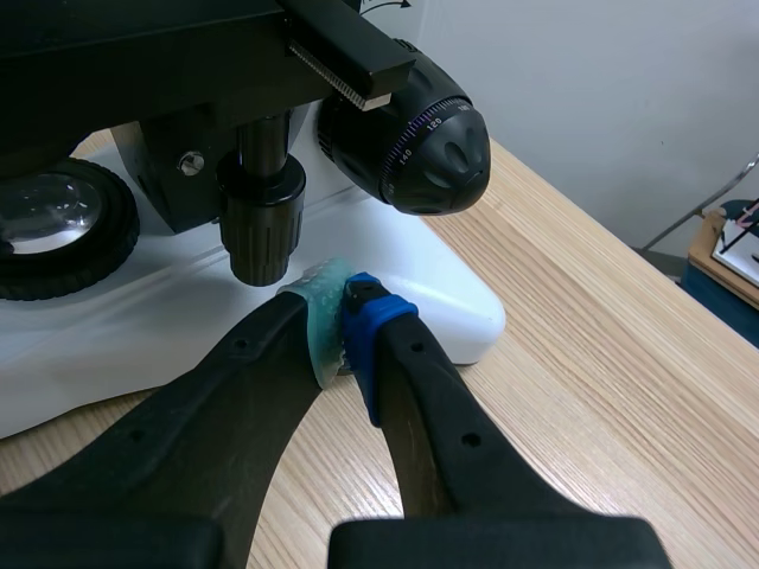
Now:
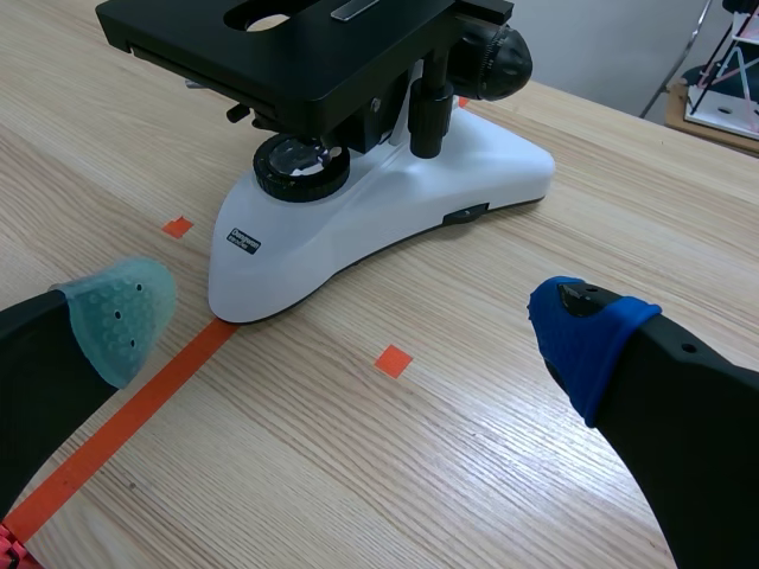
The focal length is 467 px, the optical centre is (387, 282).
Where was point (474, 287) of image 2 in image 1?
[299, 496]
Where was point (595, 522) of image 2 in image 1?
out of view
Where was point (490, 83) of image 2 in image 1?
[401, 189]
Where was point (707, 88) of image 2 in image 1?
[748, 228]
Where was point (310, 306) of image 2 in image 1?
[4, 457]
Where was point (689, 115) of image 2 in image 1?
[718, 253]
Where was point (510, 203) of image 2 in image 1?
hidden
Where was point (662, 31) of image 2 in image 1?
[715, 150]
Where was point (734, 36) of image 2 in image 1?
out of view
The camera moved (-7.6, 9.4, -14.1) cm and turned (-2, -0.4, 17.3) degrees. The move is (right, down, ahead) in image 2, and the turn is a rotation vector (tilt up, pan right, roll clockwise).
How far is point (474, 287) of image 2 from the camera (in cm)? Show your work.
Same point in image 1: (299, 496)
Lens distortion: small
Without the rotation = (299, 496) rotated by (2, 0.4, -17.3) degrees = (368, 492)
Parallax in y = 492 - 287 = 205 px
Pixels from centre = 492 - 282 = 210 px
Depth = (focal length · move down - pixels from centre · move ahead) / parallax = (467 · 9.4 - 210 · (-14.1)) / 205 = (4389.8 - (-2961)) / 205 = 7350.8 / 205 = 35.9 cm
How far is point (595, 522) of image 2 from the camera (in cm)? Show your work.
Same point in image 1: out of view, so can't triangulate
Depth ≈ 25.9 cm
